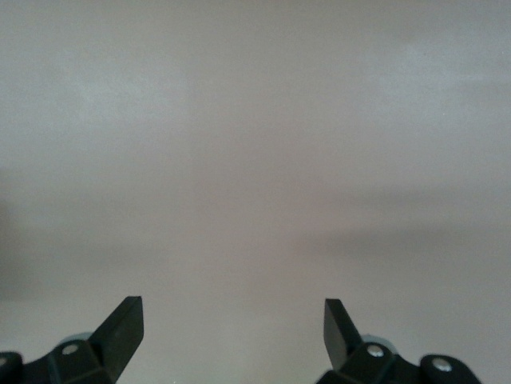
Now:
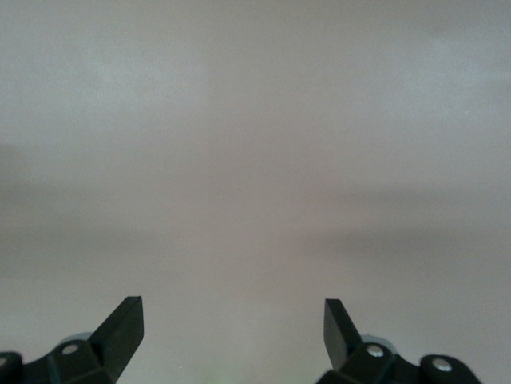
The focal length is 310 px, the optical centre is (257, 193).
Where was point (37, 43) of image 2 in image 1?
[18, 66]
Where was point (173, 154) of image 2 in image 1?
[157, 169]
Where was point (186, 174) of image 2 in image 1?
[170, 187]
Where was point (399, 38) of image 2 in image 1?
[372, 45]
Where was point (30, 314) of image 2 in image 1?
[21, 335]
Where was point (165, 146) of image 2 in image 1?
[148, 161]
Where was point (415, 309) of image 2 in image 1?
[406, 312]
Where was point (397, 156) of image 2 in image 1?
[378, 160]
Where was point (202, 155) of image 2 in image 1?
[185, 168]
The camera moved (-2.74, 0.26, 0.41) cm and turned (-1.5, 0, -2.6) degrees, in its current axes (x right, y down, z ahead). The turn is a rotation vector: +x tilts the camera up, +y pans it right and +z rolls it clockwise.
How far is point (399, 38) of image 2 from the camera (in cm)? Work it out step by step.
Match in image 1: (372, 45)
Lens distortion: small
Corrected for the turn = (372, 45) rotated by (1.5, 0, 2.6) degrees = (380, 40)
Disparity in x = 380 − 399 = -19 px
Pixels from centre = 380 − 257 = 123 px
Depth = (focal length × move right − pixels from centre × move ahead) ÷ disparity = (310 × (-2.74) − 123 × 0.41) ÷ (-19) = (-849.4 − 50.43) ÷ (-19) = -899.83 ÷ (-19) = 47.4 cm
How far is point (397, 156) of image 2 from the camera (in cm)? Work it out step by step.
Match in image 1: (378, 160)
Lens distortion: small
Corrected for the turn = (378, 160) rotated by (1.5, 0, 2.6) degrees = (380, 157)
Disparity in x = 380 − 397 = -17 px
Pixels from centre = 380 − 257 = 123 px
Depth = (focal length × move right − pixels from centre × move ahead) ÷ disparity = (310 × (-2.74) − 123 × 0.41) ÷ (-17) = (-849.4 − 50.43) ÷ (-17) = -899.83 ÷ (-17) = 52.9 cm
